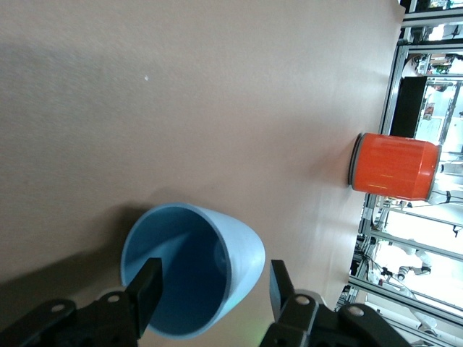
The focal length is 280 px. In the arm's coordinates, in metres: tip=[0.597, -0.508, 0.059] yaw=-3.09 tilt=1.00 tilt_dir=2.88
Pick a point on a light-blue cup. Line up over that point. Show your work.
Light-blue cup: pixel (213, 256)
Going straight down, the gripper lands at: (216, 282)
Offset right in the picture ≈ 0.061 m
Offset up in the picture ≈ -0.039 m, ignoring height (the point only appears above the landing spot because of the viewpoint)
Picture right, in the arm's axes = (cos(yaw), sin(yaw)) = (cos(-3.09), sin(-3.09)) = (-0.999, -0.052)
Picture up, in the arm's axes = (-sin(yaw), cos(yaw)) = (0.052, -0.999)
Move = offset right × picture right + offset up × picture up = 0.061 × (-0.999, -0.052) + (-0.039) × (0.052, -0.999) = (-0.063, 0.036) m
New position = tip + move = (0.597, -0.508) + (-0.063, 0.036) = (0.534, -0.472) m
Length of the move = √((-0.063)² + 0.036²) = 0.073 m
Lined up to begin with (within 0.02 m)? 0.073 ≥ 0.02, so no
